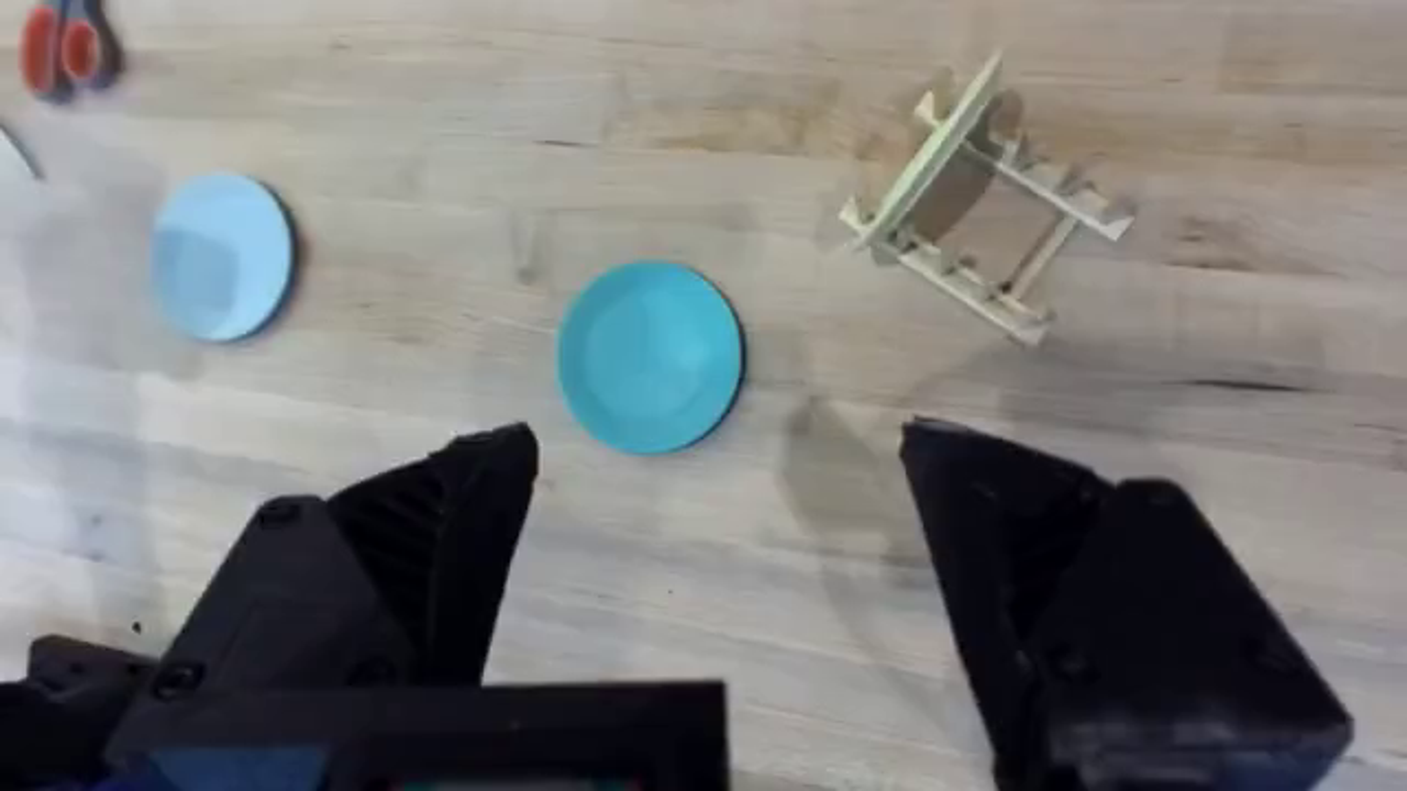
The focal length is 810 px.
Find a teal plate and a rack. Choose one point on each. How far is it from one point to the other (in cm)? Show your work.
Teal plate: pixel (649, 359), depth ≈ 48.0 cm
Rack: pixel (985, 209), depth ≈ 44.0 cm
Offset in the image plane ≈ 20.4 cm
Depth offset = 48.0 - 44.0 = 4.0 cm
Distance = √(offset in the image plane² + depth offset²) = √(20.4² + 4.0²) = 20.8 cm
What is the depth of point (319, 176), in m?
0.540
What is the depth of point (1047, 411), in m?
0.432
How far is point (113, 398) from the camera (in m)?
0.577
